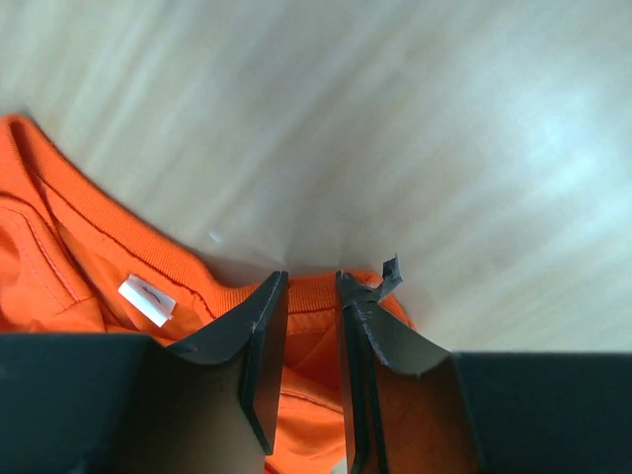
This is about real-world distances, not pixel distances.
Input: distance from the spot at pixel (391, 145) to the spot at pixel (103, 59)?
Output: 0.114 m
Input: distance from camera to the spot at pixel (271, 352)?
Output: 0.099 m
Input: Am I right that the spot at pixel (234, 375) is closer to the camera than the spot at pixel (391, 145), or not? (Y/N)
Output: Y
Input: I'd like to know the distance between the spot at pixel (55, 151) and the spot at pixel (293, 415).
Output: 0.151 m
